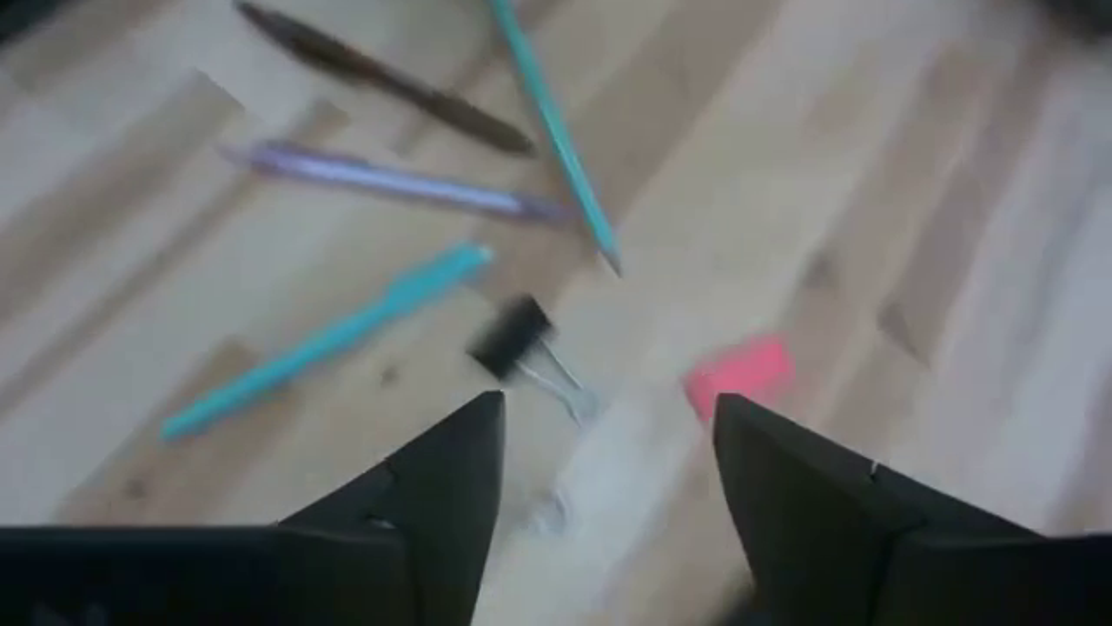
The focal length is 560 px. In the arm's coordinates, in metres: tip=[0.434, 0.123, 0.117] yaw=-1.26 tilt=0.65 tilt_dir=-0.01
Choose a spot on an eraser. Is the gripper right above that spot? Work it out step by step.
Eraser: at (735, 372)
Spot straight below the gripper: (510, 436)
Offset right in the picture ≈ 0.101 m
Offset up in the picture ≈ 0.030 m
Picture right, in the arm's axes = (cos(yaw), sin(yaw)) = (cos(-1.26), sin(-1.26)) = (0.306, -0.952)
Picture up, in the arm's axes = (-sin(yaw), cos(yaw)) = (0.952, 0.306)
Move = offset right * picture right + offset up * picture up = 0.101 * (0.306, -0.952) + 0.030 * (0.952, 0.306) = (0.059, -0.087) m
New position = tip + move = (0.434, 0.123) + (0.059, -0.087) = (0.493, 0.036) m
Distance to move = sqrt(0.059^2 + (-0.087)^2) = 0.105 m
Lined up (within 0.02 m)? 0.105 >= 0.02, so no
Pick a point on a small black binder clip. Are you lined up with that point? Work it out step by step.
Small black binder clip: at (515, 339)
Spot straight below the gripper: (510, 436)
Offset right in the picture ≈ 0.001 m
Offset up in the picture ≈ 0.041 m
Picture right, in the arm's axes = (cos(yaw), sin(yaw)) = (cos(-1.26), sin(-1.26)) = (0.306, -0.952)
Picture up, in the arm's axes = (-sin(yaw), cos(yaw)) = (0.952, 0.306)
Move = offset right * picture right + offset up * picture up = 0.001 * (0.306, -0.952) + 0.041 * (0.952, 0.306) = (0.039, 0.012) m
New position = tip + move = (0.434, 0.123) + (0.039, 0.012) = (0.473, 0.135) m
Distance to move = sqrt(0.039^2 + 0.012^2) = 0.041 m
Lined up (within 0.02 m)? 0.041 >= 0.02, so no
